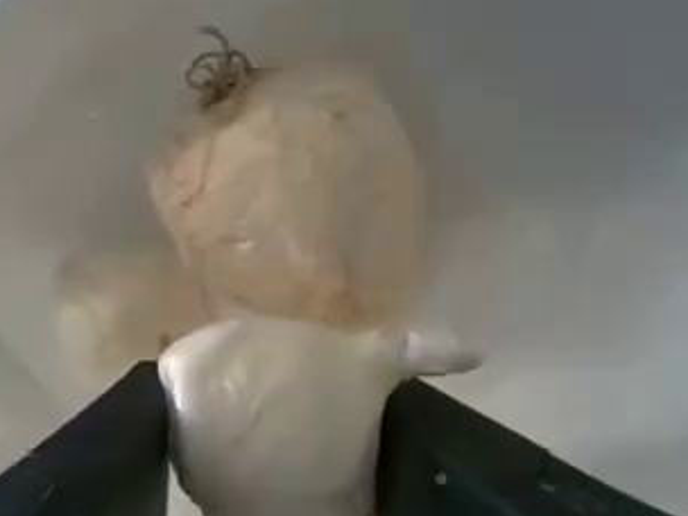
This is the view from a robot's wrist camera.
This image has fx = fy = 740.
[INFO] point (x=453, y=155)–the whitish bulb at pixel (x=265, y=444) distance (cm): 7
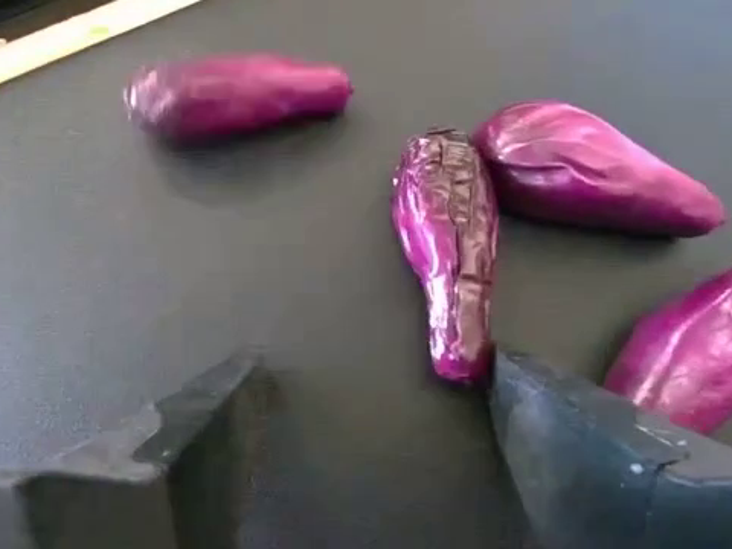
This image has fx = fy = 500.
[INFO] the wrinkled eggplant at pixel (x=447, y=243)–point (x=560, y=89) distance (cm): 7
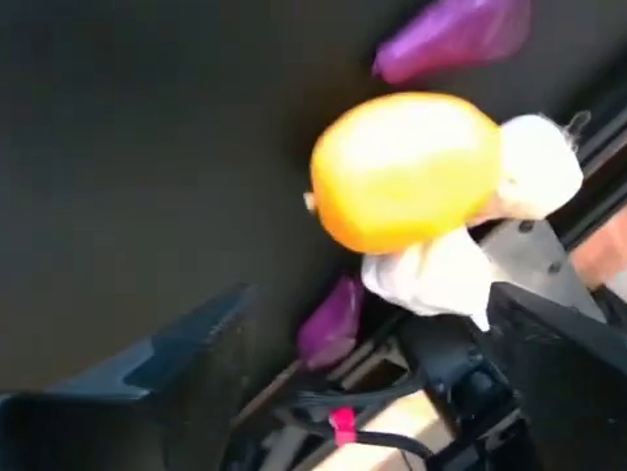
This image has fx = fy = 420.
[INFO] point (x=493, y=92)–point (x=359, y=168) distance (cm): 9
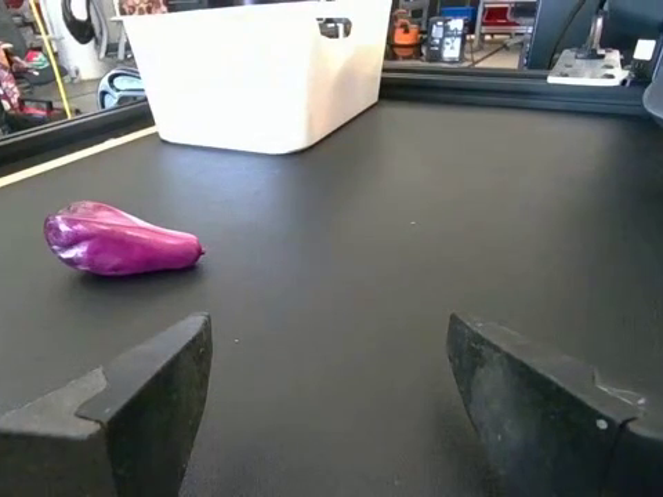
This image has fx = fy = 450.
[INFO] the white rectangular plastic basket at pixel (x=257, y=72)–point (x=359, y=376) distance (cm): 23
